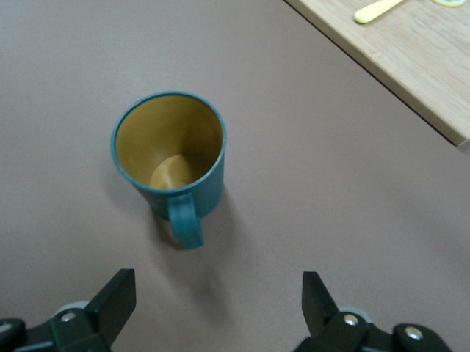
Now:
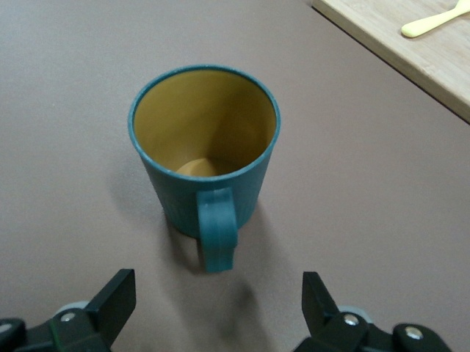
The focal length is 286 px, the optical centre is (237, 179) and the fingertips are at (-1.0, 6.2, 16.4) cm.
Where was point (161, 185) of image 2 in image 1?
[141, 193]
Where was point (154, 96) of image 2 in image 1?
[130, 119]
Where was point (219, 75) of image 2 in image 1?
[179, 99]
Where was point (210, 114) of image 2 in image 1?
[177, 124]
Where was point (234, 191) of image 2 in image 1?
[194, 194]
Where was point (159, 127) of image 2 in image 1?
[137, 140]
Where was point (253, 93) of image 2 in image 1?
[206, 111]
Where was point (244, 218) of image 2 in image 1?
[213, 204]
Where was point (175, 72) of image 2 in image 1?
[144, 100]
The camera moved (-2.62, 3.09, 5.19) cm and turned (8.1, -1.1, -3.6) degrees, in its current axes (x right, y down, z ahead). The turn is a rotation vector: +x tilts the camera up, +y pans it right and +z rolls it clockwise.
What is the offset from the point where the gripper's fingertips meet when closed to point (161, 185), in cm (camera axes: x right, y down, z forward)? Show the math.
Match in image 1: (141, 193)
Lens distortion: small
With the camera's turn undone = (141, 193) rotated by (-8.1, 1.1, 3.6) degrees = (144, 228)
Shift in y = 228 - 185 = 43 px
Pixels from centre = 228 - 179 = 49 px
Depth = (focal length * move down - pixels from centre * move ahead) / shift = (286 * 3.09 - 49 * 5.19) / 43 = (883.74 - 254.31) / 43 = 629.43 / 43 = 14.6 cm
Right of the camera = (x - centre x) * depth / focal length = (161 - 237) * 14.6 / 286 = -3.9 cm
Down from the camera = (y - centre y) * depth / focal length = (185 - 179) * 14.6 / 286 = 0.3 cm
From the fingertips = (right, down, depth) - fingertips = (-3.9, 0.3, 14.6) - (-1.0, 6.2, 16.4) = (-2.9, -5.9, -1.8) cm
Between the fingers? no
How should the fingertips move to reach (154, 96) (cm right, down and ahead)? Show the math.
Match in image 1: (130, 119)
Lens distortion: small
With the camera's turn undone = (130, 119) rotated by (-8.1, 1.1, 3.6) degrees = (141, 154)
Shift in y = 154 - 96 = 58 px
Pixels from centre = 154 - 179 = -25 px
Depth = (focal length * move down - pixels from centre * move ahead) / shift = (286 * 3.09 - (-25) * 5.19) / 58 = (883.74 - (-129.75)) / 58 = 1013.49 / 58 = 17.5 cm
Right of the camera = (x - centre x) * depth / focal length = (154 - 237) * 17.5 / 286 = -5.1 cm
Down from the camera = (y - centre y) * depth / focal length = (96 - 179) * 17.5 / 286 = -5.1 cm
From the fingertips = (right, down, depth) - fingertips = (-5.1, -5.1, 17.5) - (-1.0, 6.2, 16.4) = (-4.1, -11.3, 1.1) cm
Between the fingers? no
